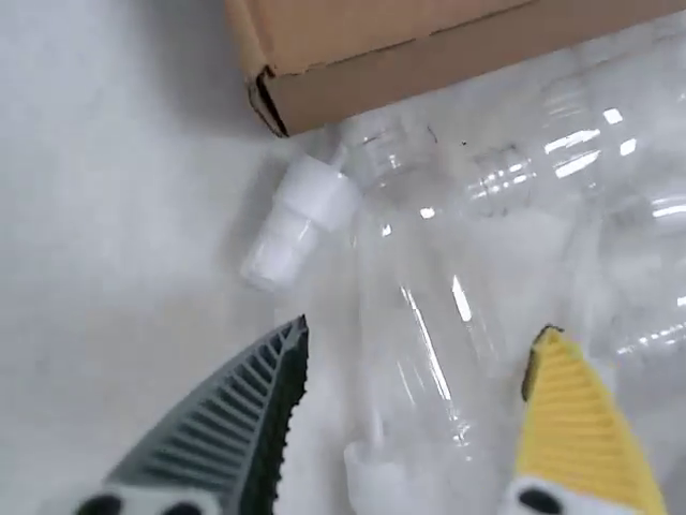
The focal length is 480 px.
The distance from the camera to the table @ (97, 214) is 0.168 m.
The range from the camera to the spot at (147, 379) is 0.167 m.
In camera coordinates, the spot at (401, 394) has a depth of 0.168 m.
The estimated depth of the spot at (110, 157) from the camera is 0.169 m.
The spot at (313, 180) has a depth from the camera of 0.159 m.
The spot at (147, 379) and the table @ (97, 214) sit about 0.060 m from each other.
